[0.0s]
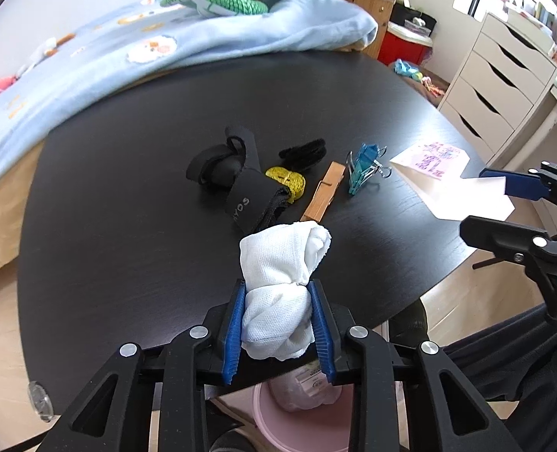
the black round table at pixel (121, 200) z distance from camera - 17 cm
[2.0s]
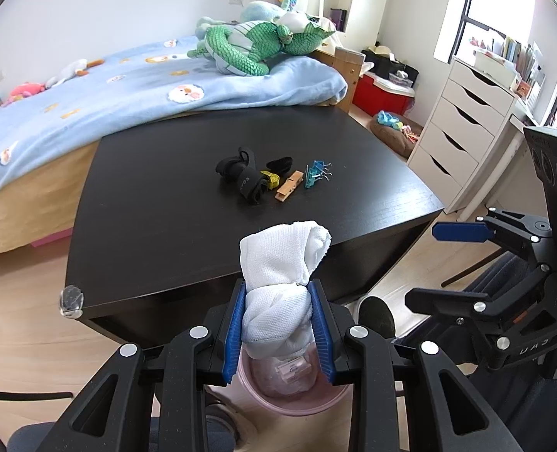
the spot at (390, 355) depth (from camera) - 7 cm
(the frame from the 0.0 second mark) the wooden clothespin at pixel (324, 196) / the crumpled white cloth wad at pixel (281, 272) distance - 8 cm
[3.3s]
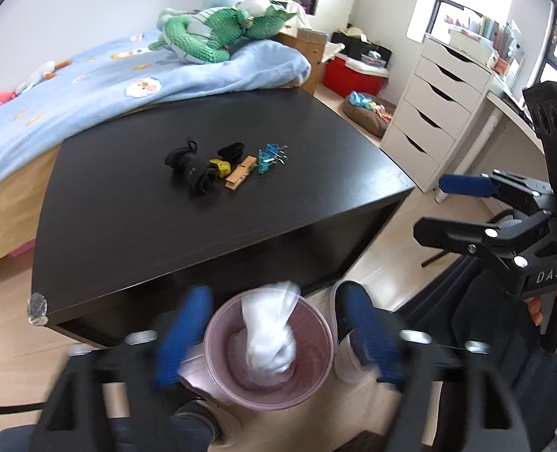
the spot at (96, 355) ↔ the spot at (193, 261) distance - 16 cm
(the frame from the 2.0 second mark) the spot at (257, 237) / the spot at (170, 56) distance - 119 cm
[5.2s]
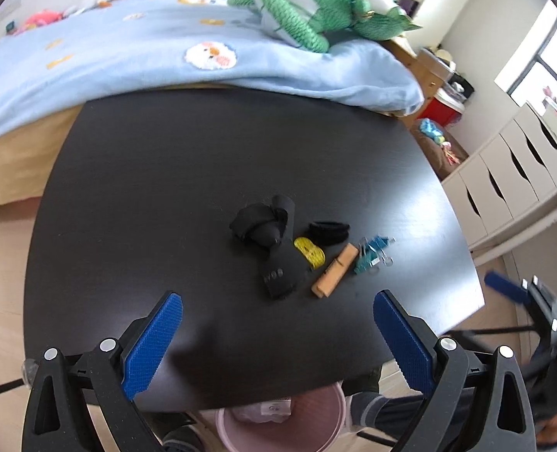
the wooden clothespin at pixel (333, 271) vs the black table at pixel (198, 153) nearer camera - the wooden clothespin
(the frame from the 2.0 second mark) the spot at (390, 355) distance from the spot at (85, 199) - 40 cm
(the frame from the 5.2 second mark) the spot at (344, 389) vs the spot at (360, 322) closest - the spot at (360, 322)
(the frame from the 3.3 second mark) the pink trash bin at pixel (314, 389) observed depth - 30 cm
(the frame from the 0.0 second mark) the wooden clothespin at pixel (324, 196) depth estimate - 17 cm
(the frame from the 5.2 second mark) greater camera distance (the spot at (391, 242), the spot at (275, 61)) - the spot at (275, 61)
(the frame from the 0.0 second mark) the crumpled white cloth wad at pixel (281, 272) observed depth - 11 cm
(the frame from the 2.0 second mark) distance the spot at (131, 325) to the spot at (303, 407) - 30 cm
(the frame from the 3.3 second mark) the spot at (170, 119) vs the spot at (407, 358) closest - the spot at (407, 358)
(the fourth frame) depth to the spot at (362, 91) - 36 cm
